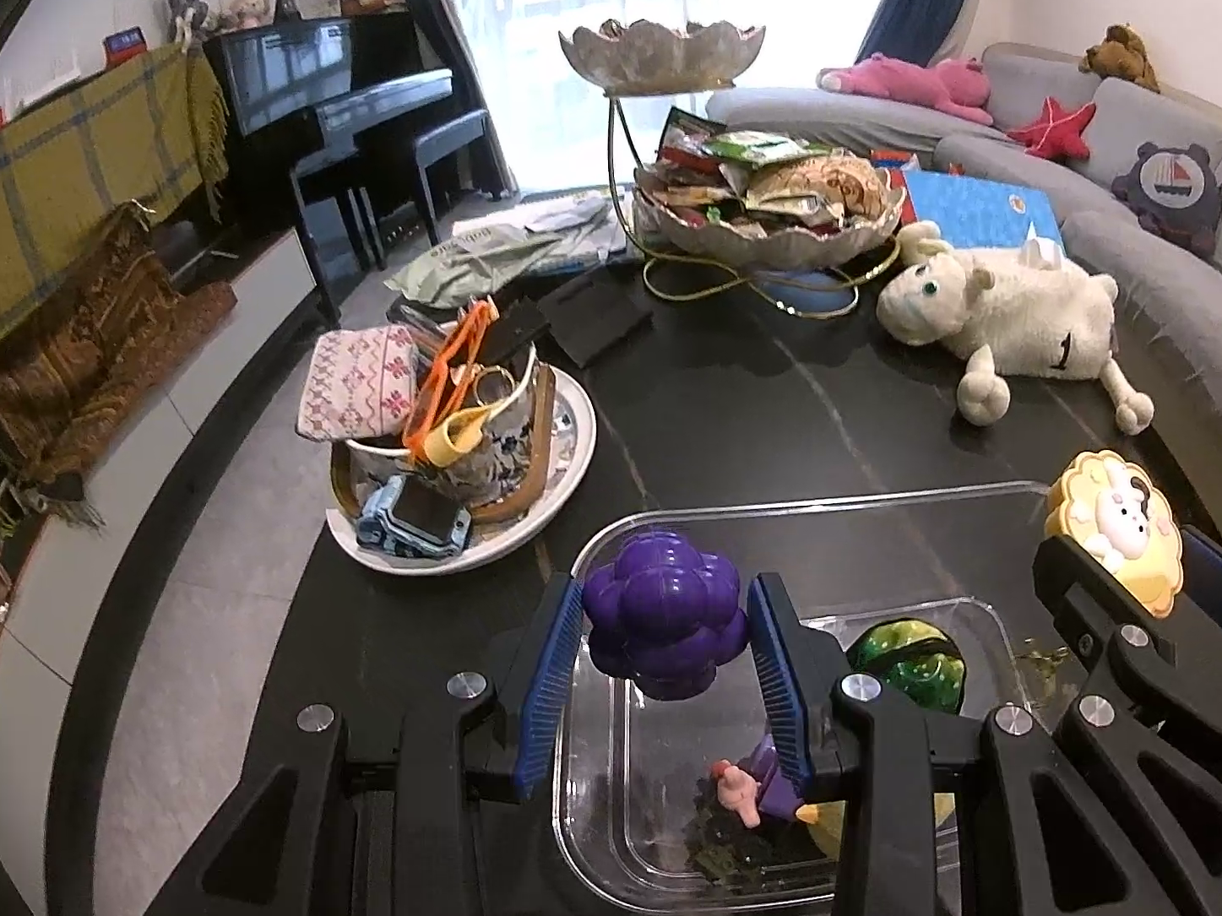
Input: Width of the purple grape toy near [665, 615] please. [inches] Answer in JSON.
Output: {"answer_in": 1.3}
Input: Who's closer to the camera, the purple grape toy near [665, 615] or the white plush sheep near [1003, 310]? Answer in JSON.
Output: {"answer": "purple grape toy"}
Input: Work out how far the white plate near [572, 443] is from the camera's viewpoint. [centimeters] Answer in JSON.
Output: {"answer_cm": 36.2}
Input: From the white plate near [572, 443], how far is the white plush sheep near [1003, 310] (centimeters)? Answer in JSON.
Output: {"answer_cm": 37.6}
